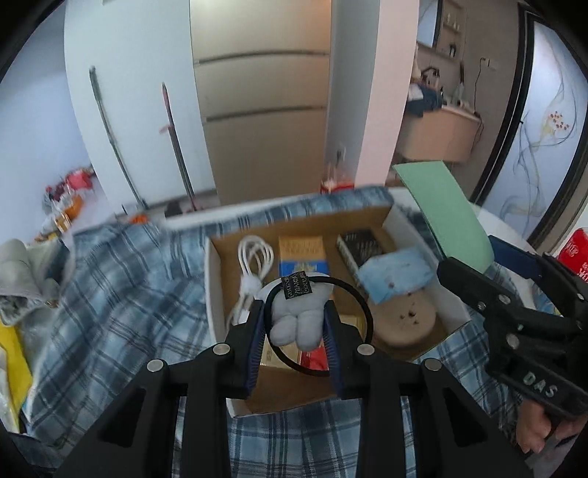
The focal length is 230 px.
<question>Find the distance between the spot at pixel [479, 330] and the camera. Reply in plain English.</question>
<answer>20.0 centimetres.</answer>
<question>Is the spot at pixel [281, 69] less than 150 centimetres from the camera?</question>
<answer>yes</answer>
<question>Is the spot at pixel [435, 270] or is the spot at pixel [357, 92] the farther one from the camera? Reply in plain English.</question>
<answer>Probably the spot at pixel [357, 92].</answer>
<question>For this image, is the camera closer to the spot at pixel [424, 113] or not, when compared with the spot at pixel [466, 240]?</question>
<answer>no</answer>
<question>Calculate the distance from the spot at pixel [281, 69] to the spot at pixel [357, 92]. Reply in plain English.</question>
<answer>They're about 51.3 centimetres apart.</answer>
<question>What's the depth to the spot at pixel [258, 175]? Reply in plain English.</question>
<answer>Somewhere near 98.6 centimetres.</answer>
